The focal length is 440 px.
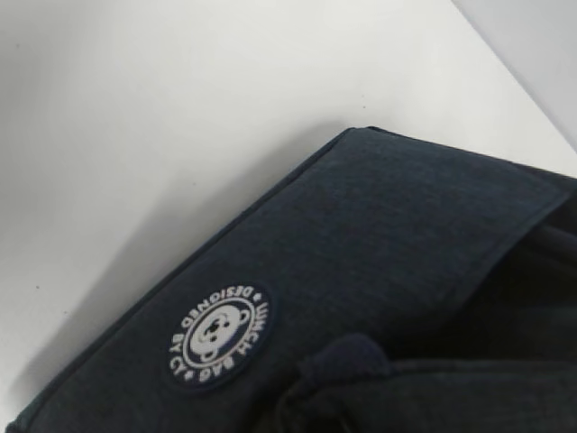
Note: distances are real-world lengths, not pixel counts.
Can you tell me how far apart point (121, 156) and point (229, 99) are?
85 millimetres

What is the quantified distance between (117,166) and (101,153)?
1.1cm

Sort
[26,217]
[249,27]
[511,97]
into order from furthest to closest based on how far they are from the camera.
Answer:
1. [511,97]
2. [249,27]
3. [26,217]

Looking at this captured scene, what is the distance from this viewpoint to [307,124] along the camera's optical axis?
0.344m

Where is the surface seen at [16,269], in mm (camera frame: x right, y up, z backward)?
(-140, -35, -232)

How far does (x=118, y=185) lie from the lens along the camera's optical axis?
0.873ft

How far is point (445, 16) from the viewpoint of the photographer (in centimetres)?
41.3

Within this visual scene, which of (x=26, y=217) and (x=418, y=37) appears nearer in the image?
(x=26, y=217)

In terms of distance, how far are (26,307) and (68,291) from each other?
20 millimetres

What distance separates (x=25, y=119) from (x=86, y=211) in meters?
0.058

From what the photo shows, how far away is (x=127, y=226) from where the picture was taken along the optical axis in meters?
0.265

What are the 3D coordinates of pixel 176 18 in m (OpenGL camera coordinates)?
(-0.075, 0.123, -0.299)

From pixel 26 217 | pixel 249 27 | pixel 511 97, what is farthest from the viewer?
pixel 511 97

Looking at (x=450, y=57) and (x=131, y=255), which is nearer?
(x=131, y=255)

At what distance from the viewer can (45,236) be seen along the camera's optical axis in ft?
0.789

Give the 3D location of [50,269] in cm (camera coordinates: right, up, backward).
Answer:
(-12.8, -3.6, -24.0)

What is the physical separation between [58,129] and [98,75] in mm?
41

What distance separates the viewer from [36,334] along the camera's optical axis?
233 millimetres

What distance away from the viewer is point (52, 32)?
25.4cm

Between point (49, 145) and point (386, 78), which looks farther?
point (386, 78)

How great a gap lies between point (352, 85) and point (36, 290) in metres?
0.274

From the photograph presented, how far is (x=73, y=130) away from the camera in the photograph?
0.255m

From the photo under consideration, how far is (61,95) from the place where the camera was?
253mm
